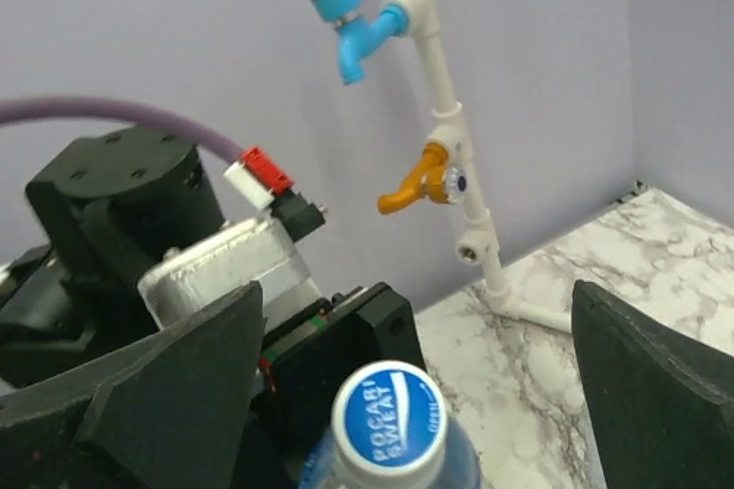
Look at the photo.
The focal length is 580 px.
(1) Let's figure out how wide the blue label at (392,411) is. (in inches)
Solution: 0.9 inches
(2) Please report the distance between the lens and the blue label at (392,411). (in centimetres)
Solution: 14.9 centimetres
